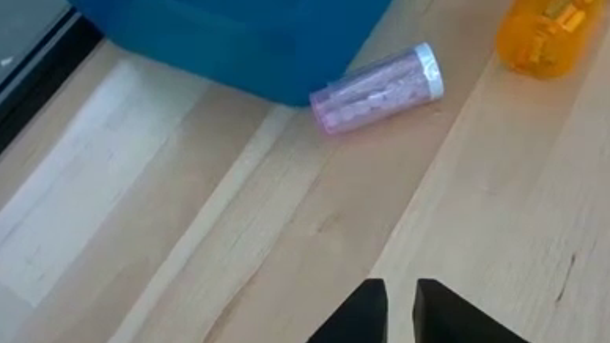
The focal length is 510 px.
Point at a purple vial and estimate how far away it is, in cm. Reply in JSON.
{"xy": [379, 88], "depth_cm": 24.4}
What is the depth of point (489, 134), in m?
0.243
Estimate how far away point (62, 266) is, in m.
0.254
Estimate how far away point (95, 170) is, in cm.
28.1
